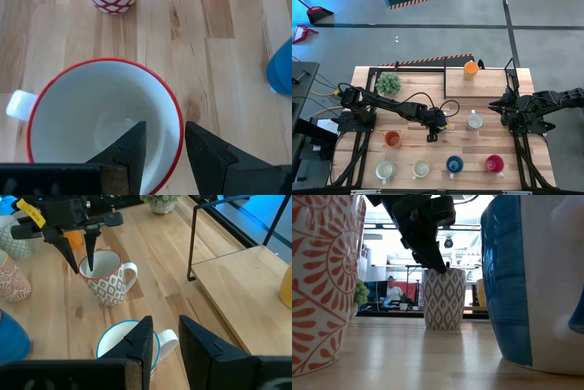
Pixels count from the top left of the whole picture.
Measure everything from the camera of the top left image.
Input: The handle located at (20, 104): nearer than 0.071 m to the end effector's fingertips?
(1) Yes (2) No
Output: 2
